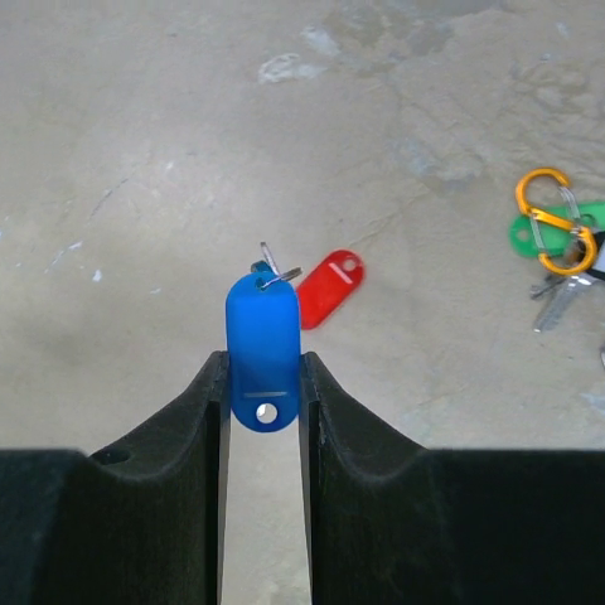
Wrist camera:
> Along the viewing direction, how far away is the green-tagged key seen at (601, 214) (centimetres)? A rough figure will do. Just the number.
22
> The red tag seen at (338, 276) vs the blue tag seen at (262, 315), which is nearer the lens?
blue tag
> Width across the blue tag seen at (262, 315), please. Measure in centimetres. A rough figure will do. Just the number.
2
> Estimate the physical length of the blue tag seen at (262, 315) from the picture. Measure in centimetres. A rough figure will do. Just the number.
5
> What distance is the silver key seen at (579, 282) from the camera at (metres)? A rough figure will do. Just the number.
0.23
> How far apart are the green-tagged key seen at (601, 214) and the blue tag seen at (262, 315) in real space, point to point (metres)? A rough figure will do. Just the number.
0.18
